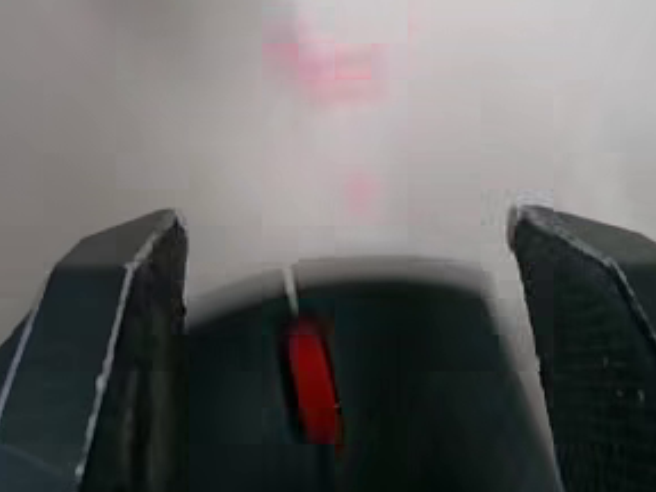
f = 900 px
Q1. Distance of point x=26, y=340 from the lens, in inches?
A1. Around 2.6 inches

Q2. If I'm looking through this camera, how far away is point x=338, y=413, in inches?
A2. Around 4.9 inches

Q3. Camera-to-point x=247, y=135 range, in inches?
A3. Around 6.1 inches

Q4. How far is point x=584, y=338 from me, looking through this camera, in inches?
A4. Around 3.2 inches

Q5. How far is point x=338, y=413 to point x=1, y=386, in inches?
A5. Around 2.6 inches

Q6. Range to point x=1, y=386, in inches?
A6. Around 2.5 inches

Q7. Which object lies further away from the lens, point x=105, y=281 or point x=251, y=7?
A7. Point x=251, y=7

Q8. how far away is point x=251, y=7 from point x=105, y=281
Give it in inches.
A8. Around 4.1 inches

